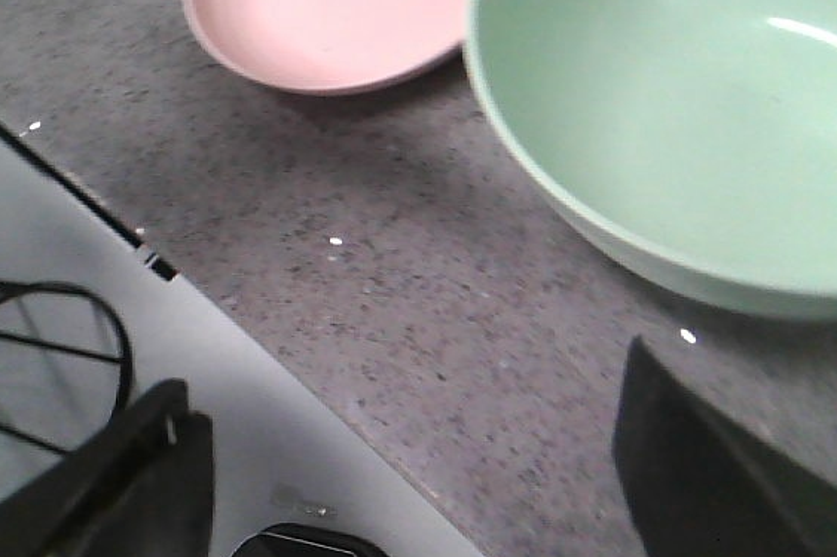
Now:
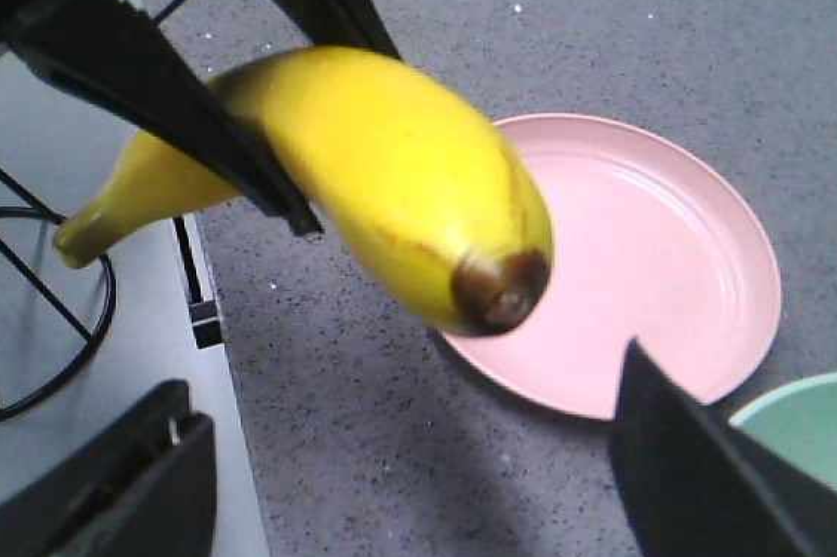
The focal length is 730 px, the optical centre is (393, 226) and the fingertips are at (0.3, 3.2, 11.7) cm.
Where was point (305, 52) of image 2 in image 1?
out of view
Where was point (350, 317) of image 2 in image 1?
[207, 133]
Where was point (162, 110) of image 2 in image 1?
out of view
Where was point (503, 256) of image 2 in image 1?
out of view
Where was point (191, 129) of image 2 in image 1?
out of view
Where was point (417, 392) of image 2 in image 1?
[294, 150]
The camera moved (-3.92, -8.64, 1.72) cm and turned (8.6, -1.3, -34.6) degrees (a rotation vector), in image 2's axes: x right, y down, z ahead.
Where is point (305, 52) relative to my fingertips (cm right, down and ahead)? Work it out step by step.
Same point in image 1: out of view, so can't triangulate
Depth by eye ≈ 18.8 cm
Right of the camera = (x - centre x) × depth / focal length = (305 - 393) × 18.8 / 730 = -2.3 cm
Down from the camera = (y - centre y) × depth / focal length = (52 - 226) × 18.8 / 730 = -4.5 cm
Offset = (right, down, depth) - fingertips = (-2.3, -4.5, 18.8) - (0.3, 3.2, 11.7) = (-2.6, -7.7, 7.1) cm
Between the fingers? no
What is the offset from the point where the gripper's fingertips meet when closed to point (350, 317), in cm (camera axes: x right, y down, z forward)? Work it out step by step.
Same point in image 1: (207, 133)
Lens distortion: small
Without the rotation = (207, 133) rotated by (-8.6, 1.3, 34.6) degrees = (279, 155)
Parallax in y = 155 - 317 = -162 px
Pixels from centre = 155 - 226 = -71 px
Depth = (focal length × move down - pixels from centre × move ahead) / parallax = (730 × (-8.64) - (-71) × 1.72) / (-162) = (-6307.2 - (-122.12)) / (-162) = -6185.08 / (-162) = 38.2 cm
Right of the camera = (x - centre x) × depth / focal length = (350 - 393) × 38.2 / 730 = -2.3 cm
Down from the camera = (y - centre y) × depth / focal length = (317 - 226) × 38.2 / 730 = 4.8 cm
Offset = (right, down, depth) - fingertips = (-2.3, 4.8, 38.2) - (0.3, 3.2, 11.7) = (-2.6, 1.6, 26.5) cm
Between the fingers? no
